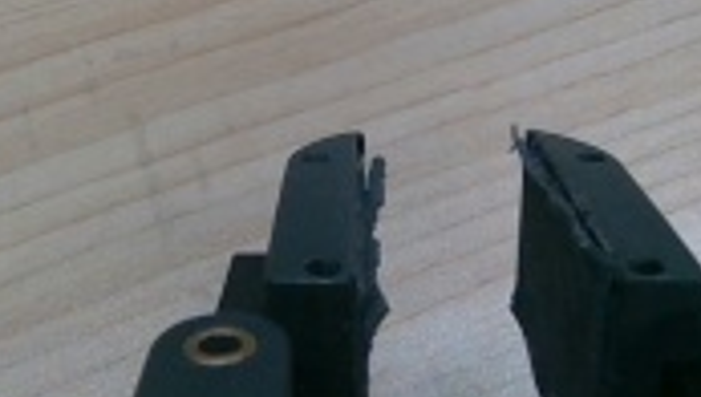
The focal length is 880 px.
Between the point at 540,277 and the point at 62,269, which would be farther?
the point at 62,269

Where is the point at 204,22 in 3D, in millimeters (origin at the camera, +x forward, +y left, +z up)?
(171, 29, 35)

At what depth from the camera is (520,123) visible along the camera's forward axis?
160 millimetres

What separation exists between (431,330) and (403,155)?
33 mm

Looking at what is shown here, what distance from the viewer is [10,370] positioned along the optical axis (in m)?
0.14

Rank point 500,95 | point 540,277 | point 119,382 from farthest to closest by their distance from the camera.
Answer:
point 500,95 → point 119,382 → point 540,277

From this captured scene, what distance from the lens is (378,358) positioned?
0.14 metres

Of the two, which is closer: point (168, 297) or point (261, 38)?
point (168, 297)

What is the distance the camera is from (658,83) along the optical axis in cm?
16.3

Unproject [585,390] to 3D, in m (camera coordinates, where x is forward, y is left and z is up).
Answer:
(0.081, -0.022, -0.018)

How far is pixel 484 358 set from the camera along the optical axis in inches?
5.49

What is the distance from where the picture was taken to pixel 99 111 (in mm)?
162

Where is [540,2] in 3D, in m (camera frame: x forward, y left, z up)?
(0.173, -0.038, 0.039)

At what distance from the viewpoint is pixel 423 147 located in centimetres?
15.7

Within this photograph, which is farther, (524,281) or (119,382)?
(119,382)

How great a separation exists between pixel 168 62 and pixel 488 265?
7.1 centimetres

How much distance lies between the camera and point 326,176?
96mm

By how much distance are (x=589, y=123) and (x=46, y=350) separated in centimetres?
10.1

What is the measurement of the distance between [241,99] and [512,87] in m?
0.05

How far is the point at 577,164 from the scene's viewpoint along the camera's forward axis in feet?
0.31

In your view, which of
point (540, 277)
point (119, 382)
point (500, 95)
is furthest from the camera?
point (500, 95)

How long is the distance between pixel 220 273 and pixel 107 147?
3.3cm
